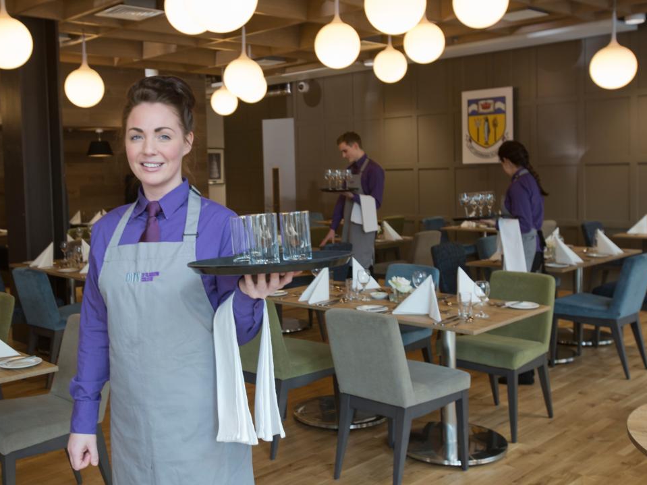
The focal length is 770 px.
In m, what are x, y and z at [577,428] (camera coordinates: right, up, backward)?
(1.57, -1.15, -4.75)

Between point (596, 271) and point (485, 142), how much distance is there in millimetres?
2324

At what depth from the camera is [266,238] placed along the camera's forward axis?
197 centimetres

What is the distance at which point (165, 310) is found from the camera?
6.19 ft

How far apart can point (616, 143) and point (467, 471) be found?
609 cm

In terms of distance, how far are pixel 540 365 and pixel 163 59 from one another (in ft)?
23.8

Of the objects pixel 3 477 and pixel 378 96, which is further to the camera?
pixel 378 96

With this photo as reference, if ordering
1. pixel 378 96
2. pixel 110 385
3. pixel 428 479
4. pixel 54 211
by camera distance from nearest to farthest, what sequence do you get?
1. pixel 110 385
2. pixel 428 479
3. pixel 54 211
4. pixel 378 96

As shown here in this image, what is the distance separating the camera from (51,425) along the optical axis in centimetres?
342

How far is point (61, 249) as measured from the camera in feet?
24.3

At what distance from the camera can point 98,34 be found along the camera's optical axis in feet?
27.3

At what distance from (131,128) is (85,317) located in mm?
525

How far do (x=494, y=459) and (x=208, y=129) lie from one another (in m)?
11.0

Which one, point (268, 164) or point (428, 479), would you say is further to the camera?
point (268, 164)

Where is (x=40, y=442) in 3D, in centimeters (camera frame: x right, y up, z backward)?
(-126, -89, -340)

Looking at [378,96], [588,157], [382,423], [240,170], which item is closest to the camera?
[382,423]

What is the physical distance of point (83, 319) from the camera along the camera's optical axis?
6.77ft

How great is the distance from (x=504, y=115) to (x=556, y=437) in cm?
607

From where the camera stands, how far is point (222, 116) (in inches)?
570

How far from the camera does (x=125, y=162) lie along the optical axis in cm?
227

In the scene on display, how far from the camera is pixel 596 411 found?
5.06 meters

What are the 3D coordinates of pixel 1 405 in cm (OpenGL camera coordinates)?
(-158, -80, -376)

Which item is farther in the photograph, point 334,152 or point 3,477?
point 334,152
